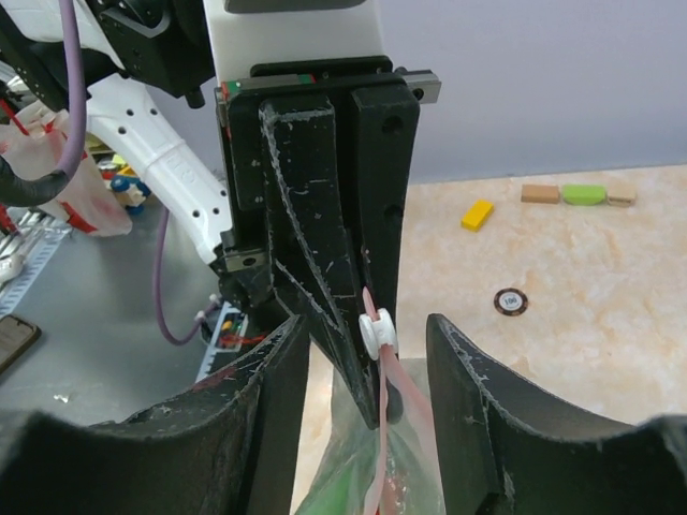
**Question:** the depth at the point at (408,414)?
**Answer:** 16.9 cm

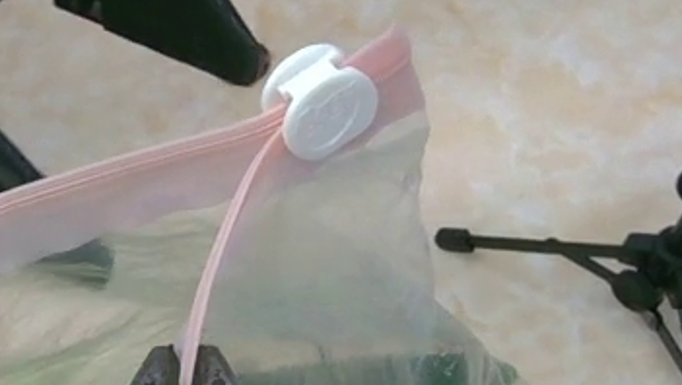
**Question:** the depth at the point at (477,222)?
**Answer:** 52.1 cm

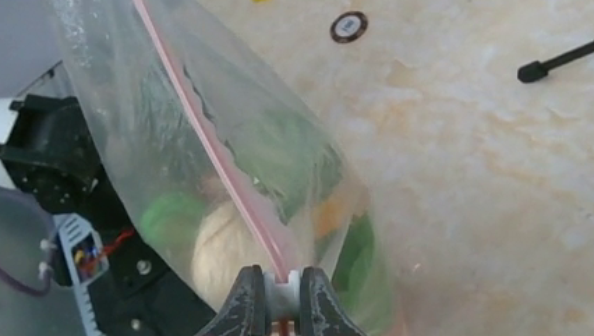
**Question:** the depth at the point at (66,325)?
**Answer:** 57.5 cm

